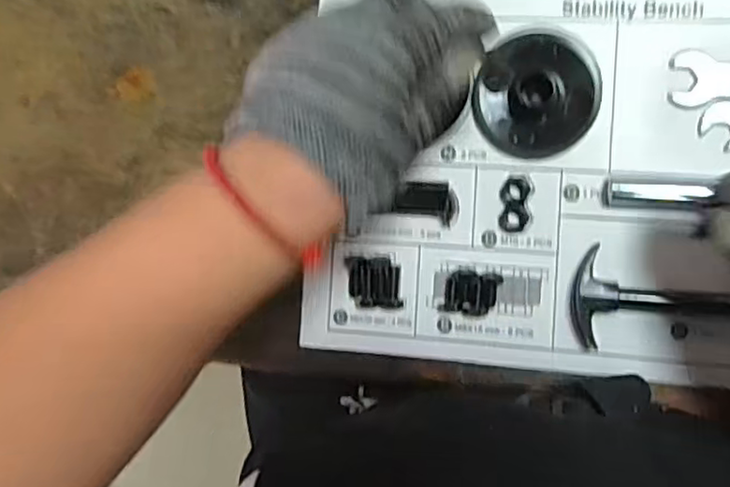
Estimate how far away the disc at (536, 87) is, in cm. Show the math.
Opposite edges: (472, 96), (601, 96)
True span ≈ 7.5 cm
Span in pixels = 601 − 472 = 129 px
Focal length ≈ 620 px
Distance from the camera = focal length × true span / span in pixels = 620 × 7.5 / 129 = 36.0 cm
